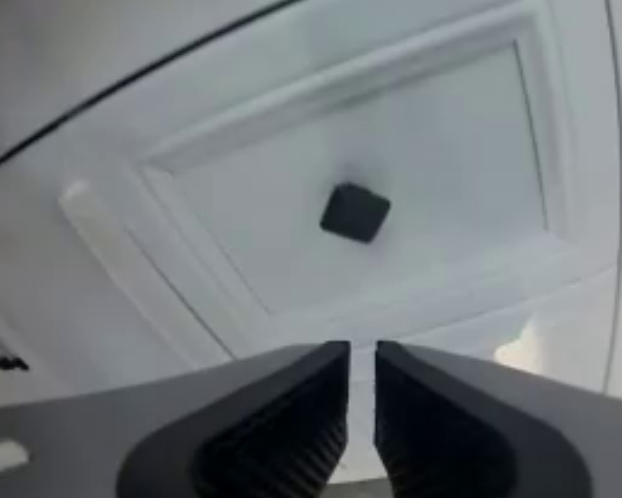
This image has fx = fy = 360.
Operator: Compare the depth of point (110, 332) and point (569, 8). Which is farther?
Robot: Point (110, 332)
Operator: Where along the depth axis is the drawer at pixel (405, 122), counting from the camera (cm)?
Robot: About 16.9 centimetres
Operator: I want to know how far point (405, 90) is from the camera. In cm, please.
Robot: About 15.9 centimetres
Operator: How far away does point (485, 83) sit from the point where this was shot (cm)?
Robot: About 15.1 centimetres
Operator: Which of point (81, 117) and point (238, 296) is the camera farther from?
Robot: Point (238, 296)
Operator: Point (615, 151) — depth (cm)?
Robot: About 16.0 centimetres
